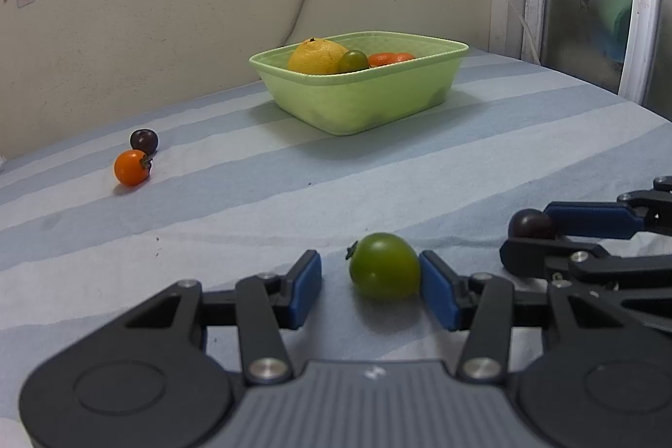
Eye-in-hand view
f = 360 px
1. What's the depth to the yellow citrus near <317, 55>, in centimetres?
Maybe 31.2cm.
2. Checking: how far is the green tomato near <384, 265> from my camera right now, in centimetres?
Roughly 13.4cm.
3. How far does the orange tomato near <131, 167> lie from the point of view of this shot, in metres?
Approximately 0.228m.
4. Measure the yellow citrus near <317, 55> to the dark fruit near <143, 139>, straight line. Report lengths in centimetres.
17.3cm
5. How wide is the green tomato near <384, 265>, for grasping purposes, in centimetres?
It's about 2.8cm across.
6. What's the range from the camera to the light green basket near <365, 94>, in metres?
It's roughly 0.263m from the lens.
